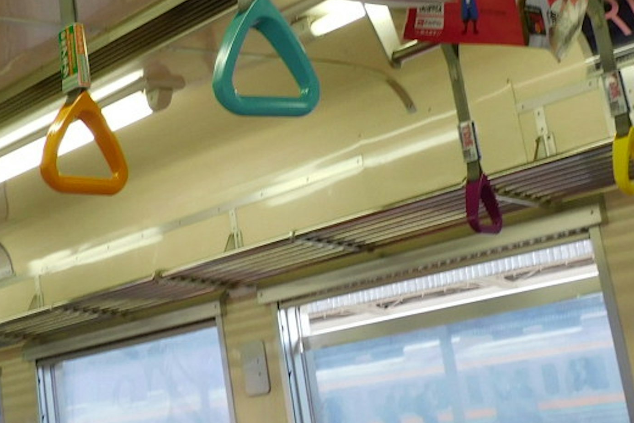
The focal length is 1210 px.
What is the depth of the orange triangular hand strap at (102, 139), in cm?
188.0
